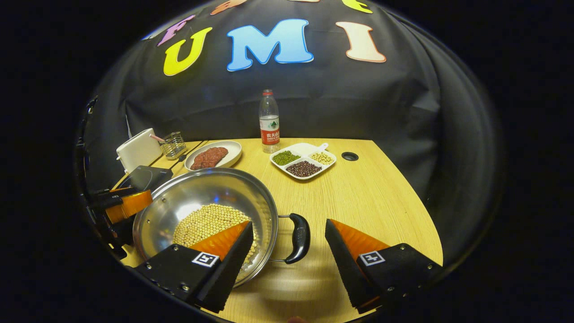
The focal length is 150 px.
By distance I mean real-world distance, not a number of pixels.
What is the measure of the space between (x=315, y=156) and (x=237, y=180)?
9.73 inches

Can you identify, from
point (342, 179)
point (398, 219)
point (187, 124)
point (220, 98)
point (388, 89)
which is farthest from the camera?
point (187, 124)

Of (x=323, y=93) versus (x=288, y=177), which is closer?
(x=288, y=177)

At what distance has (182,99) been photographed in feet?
1.644

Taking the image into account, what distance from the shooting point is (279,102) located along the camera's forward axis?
501mm

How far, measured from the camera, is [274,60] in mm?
401

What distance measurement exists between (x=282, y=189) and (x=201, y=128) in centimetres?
55.8

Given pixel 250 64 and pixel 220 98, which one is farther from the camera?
pixel 220 98

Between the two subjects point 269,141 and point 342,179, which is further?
point 269,141

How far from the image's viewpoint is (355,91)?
0.428 m

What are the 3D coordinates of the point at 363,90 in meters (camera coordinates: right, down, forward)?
(0.283, -0.315, 0.417)

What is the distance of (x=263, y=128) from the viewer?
42.8 cm

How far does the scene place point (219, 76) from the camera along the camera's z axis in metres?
0.443

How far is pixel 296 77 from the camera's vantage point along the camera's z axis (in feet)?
1.434

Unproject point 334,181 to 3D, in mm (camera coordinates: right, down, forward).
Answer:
(113, 46, 332)

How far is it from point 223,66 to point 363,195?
704 mm

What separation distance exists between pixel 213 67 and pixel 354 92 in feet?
1.933

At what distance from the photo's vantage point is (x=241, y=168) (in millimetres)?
413

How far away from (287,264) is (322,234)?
8.3 centimetres

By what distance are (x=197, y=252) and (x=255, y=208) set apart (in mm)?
160

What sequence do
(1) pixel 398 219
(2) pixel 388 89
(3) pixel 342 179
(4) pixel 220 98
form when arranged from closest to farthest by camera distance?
1. (1) pixel 398 219
2. (3) pixel 342 179
3. (2) pixel 388 89
4. (4) pixel 220 98

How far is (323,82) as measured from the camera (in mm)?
432

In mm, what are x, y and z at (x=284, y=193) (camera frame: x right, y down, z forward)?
(-9, 70, 311)
